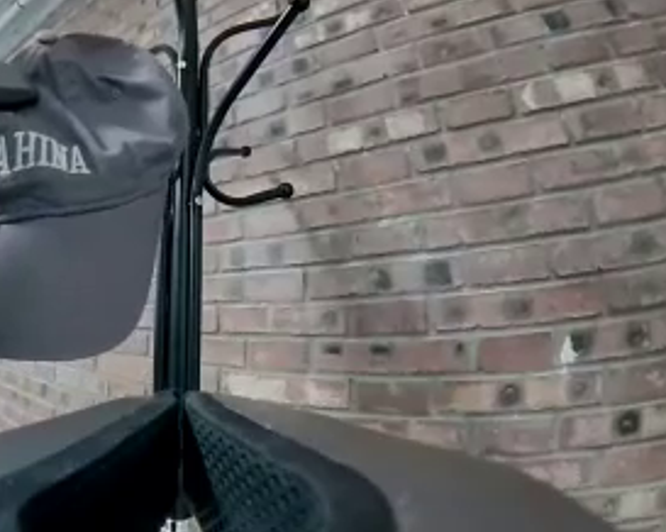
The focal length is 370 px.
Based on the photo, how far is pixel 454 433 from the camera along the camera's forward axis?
0.556 m

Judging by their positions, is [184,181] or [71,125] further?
[184,181]

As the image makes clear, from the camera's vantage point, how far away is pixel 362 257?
0.613m

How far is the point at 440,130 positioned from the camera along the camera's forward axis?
0.591 metres

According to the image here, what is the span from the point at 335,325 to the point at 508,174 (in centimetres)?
34.5

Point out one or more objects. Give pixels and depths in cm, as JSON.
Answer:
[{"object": "cap", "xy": [64, 215], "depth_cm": 15.4}]

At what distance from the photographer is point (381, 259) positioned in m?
0.604

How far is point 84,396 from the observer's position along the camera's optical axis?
76.7 cm

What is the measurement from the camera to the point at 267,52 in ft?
1.143

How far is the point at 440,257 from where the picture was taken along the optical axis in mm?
581

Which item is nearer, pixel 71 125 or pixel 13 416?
pixel 71 125

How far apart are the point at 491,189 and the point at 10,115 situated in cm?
59.4

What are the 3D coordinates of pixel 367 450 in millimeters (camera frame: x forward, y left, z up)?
(87, -10, -42)

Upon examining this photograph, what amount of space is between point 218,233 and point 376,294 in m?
0.315

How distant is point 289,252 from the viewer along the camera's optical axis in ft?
2.122

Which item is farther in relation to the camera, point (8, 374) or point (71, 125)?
point (8, 374)

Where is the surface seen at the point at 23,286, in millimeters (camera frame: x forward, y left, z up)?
(139, 149, -16)
